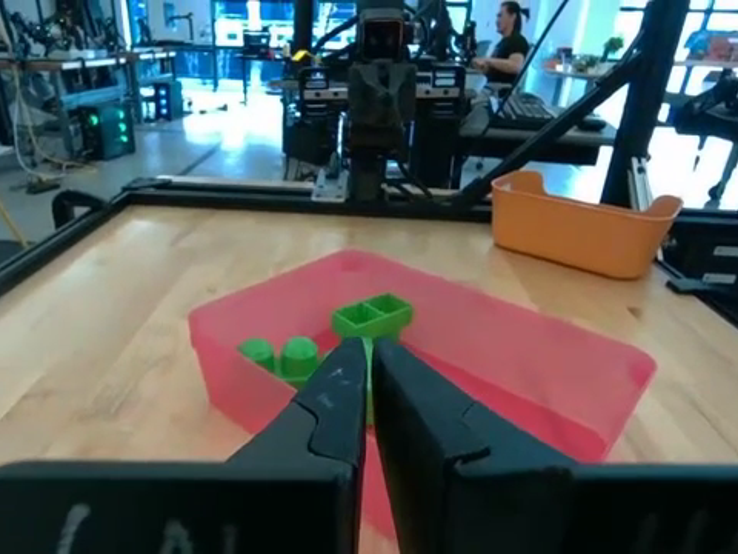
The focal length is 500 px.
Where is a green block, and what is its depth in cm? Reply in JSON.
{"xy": [375, 317], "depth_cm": 40.1}
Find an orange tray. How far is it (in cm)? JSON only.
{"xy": [601, 239], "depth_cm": 55.6}
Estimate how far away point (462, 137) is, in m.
1.106
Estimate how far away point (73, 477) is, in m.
0.036
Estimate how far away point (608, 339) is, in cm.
32.1
